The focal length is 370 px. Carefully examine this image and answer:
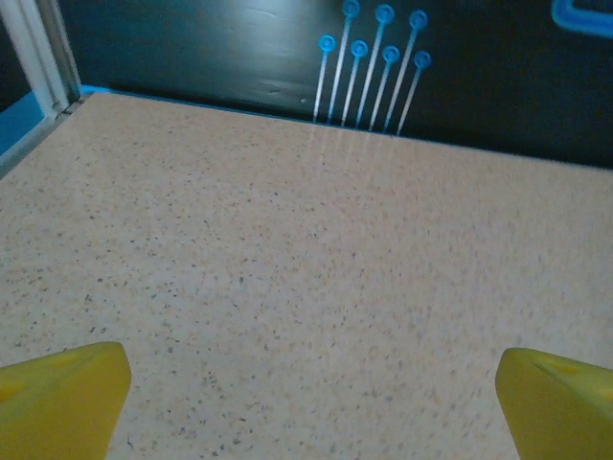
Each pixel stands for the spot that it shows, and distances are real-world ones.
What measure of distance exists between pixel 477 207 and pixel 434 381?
0.679 ft

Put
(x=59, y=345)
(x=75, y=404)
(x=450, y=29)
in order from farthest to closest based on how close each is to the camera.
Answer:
(x=450, y=29), (x=59, y=345), (x=75, y=404)

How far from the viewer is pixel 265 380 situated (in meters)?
0.229

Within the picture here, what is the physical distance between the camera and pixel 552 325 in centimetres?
28.8

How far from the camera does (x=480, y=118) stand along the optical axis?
0.469 metres

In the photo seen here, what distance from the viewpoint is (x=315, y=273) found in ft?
0.964

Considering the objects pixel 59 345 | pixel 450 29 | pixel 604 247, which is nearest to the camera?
pixel 59 345

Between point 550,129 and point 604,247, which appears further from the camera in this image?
point 550,129

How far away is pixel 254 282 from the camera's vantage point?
28.0cm

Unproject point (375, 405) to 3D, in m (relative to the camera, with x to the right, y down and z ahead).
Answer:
(0.043, 0.108, 0.227)

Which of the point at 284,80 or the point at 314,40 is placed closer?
the point at 314,40

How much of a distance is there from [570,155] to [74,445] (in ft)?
1.973

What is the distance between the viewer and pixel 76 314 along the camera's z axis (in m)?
0.243

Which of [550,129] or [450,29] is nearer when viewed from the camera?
[450,29]

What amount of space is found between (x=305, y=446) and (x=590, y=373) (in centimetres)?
17.3

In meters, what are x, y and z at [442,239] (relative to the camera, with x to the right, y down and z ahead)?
(0.125, 0.009, 0.342)

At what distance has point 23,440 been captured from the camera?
6.1 centimetres

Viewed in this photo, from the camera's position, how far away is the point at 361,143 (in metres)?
0.440

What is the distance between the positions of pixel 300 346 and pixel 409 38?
353 millimetres

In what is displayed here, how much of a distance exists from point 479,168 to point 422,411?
1.011 ft

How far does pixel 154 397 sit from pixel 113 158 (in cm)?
24.3

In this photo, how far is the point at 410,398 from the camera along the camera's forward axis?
0.765ft

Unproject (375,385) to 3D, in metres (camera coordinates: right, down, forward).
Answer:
(0.044, 0.099, 0.236)
